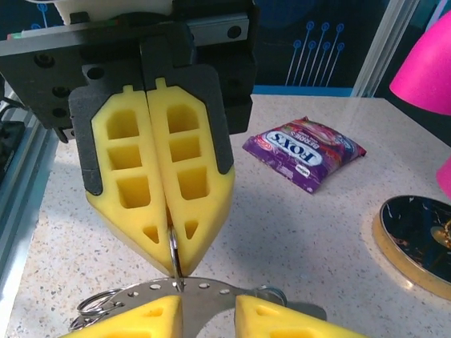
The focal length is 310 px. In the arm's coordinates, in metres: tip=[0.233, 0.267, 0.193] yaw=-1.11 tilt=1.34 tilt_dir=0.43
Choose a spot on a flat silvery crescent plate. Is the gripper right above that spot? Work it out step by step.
Flat silvery crescent plate: pixel (211, 287)
Going straight down, the gripper lands: below the picture
Error right in the picture: about 0.003 m
Error up in the picture: about 0.014 m
Picture right, in the arm's axes = (cos(yaw), sin(yaw)) = (cos(-1.11), sin(-1.11)) = (0.445, -0.896)
Picture up, in the arm's axes = (-sin(yaw), cos(yaw)) = (0.896, 0.445)
Move = error right * picture right + error up * picture up = 0.003 * (0.445, -0.896) + 0.014 * (0.896, 0.445) = (0.014, 0.004) m
Goal = tip + move = (0.233, 0.267) + (0.014, 0.004) = (0.247, 0.271) m
Distance to move = sqrt(0.014^2 + 0.004^2) = 0.015 m
Lined up (within 0.02 m)? 0.015 < 0.02, so yes
